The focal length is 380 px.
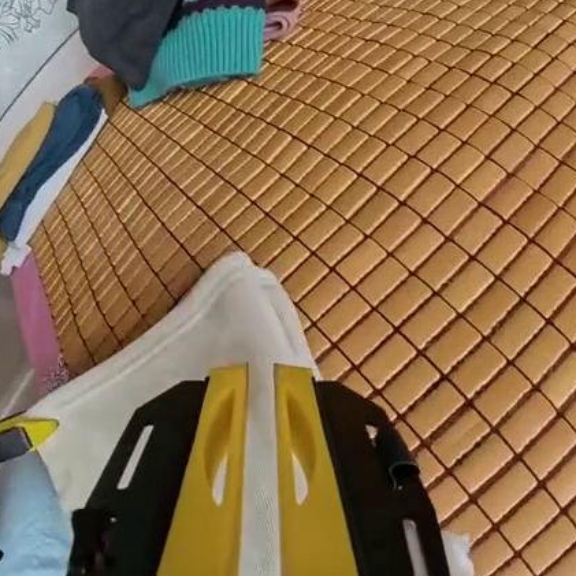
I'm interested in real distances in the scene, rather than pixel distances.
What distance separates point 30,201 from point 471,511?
0.81 meters

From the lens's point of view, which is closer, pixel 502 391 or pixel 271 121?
pixel 502 391

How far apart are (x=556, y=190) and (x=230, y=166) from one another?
34.1 centimetres

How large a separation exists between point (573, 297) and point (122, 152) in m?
0.64

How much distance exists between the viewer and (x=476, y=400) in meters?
0.24

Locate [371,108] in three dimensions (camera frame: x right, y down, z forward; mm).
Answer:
(91, -197, 401)

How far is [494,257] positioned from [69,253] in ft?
1.86

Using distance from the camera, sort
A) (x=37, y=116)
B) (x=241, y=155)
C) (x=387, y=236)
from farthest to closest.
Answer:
1. (x=37, y=116)
2. (x=241, y=155)
3. (x=387, y=236)

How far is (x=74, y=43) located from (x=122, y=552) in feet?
3.63

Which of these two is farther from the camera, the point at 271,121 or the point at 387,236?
the point at 271,121

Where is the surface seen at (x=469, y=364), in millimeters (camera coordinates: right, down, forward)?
(131, 50, 255)

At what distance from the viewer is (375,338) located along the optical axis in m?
0.29

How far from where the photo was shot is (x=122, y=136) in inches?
24.43

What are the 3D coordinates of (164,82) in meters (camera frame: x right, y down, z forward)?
(-0.182, -0.327, 0.546)

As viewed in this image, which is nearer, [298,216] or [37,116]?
[298,216]

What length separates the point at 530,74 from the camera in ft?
1.13

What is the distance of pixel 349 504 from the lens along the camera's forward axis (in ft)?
0.23

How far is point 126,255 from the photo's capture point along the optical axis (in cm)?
46.3

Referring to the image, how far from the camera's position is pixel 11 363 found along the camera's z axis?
5.383 ft

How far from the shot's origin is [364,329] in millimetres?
297

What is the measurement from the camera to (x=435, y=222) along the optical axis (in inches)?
12.46

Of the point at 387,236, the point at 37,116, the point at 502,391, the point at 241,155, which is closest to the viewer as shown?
the point at 502,391

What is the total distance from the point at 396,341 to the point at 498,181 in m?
0.17
